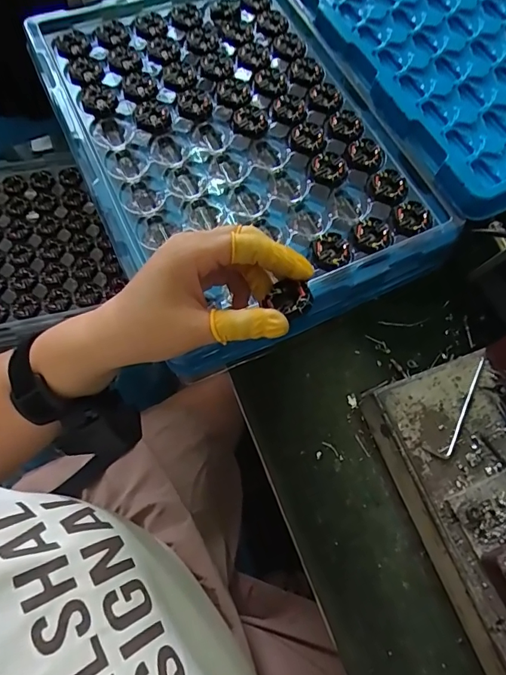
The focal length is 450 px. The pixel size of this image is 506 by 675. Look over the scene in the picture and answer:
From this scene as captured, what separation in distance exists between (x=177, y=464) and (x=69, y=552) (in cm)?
31.9

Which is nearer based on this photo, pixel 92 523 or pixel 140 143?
pixel 92 523

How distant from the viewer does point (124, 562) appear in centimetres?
26.9

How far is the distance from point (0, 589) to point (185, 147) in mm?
348

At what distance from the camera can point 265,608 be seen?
55.7cm

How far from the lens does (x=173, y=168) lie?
39.6cm

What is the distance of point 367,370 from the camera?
393 millimetres

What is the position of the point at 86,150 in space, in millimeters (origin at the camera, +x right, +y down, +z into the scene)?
(-145, -163, 394)

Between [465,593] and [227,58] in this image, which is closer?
[465,593]

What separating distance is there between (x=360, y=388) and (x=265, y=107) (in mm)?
271

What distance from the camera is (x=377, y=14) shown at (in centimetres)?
45.4

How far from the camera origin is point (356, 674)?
31.1 centimetres

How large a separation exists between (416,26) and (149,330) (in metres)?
0.413

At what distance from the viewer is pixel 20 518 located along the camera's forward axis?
0.822 ft

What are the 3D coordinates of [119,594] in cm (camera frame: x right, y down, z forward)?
(-7.6, 14.6, 25.4)

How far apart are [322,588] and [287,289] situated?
227 mm

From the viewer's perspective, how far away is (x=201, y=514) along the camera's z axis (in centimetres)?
55.6

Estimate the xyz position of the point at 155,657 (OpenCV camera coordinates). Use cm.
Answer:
(-5.3, 17.4, 24.3)

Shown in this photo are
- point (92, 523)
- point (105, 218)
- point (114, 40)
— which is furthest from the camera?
point (114, 40)

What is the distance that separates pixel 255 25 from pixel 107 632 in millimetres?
523

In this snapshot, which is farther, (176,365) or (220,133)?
(220,133)

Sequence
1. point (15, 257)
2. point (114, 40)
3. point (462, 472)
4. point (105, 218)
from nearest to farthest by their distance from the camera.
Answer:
1. point (462, 472)
2. point (105, 218)
3. point (114, 40)
4. point (15, 257)

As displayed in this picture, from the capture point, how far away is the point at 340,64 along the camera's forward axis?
0.440m
